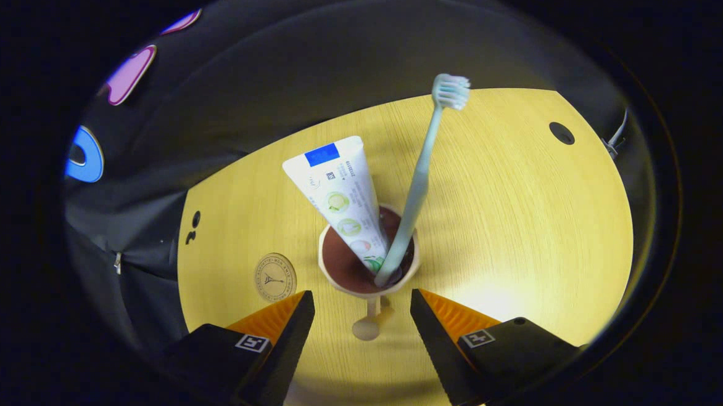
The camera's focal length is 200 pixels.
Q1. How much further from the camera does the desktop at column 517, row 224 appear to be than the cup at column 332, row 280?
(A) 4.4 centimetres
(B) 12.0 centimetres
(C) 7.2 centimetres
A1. (A) 4.4 centimetres

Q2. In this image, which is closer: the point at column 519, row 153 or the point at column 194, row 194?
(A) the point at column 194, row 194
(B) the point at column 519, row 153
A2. (B) the point at column 519, row 153

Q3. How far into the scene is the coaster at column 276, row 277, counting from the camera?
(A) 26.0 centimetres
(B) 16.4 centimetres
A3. (A) 26.0 centimetres

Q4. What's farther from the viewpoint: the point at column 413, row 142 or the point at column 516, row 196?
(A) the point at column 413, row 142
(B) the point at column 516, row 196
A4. (A) the point at column 413, row 142

